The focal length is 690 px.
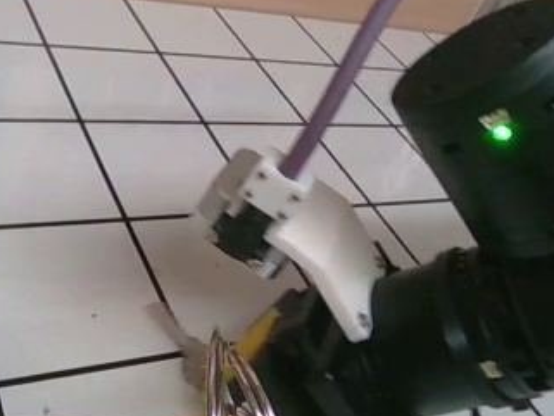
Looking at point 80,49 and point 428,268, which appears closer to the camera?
point 428,268

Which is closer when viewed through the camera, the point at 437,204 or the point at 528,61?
the point at 528,61

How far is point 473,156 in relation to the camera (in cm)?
20.6

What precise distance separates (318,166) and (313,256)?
297 millimetres

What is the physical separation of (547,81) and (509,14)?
0.036 m

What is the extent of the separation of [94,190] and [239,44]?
28.9cm

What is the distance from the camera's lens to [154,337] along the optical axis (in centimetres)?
35.1

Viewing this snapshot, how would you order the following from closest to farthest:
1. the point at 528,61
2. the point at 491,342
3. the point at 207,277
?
the point at 528,61 < the point at 491,342 < the point at 207,277

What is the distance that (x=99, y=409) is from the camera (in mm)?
306

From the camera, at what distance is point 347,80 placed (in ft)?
0.727

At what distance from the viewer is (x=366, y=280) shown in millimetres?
267

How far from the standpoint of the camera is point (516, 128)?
7.79 inches

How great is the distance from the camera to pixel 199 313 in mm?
376

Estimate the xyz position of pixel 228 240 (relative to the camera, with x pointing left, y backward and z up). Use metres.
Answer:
(0.018, -0.247, -0.012)

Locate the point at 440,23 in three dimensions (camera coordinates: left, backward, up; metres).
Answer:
(-0.217, -0.944, 0.247)

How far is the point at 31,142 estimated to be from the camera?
16.94 inches

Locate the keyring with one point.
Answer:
(216, 413)

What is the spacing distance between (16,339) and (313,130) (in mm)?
188
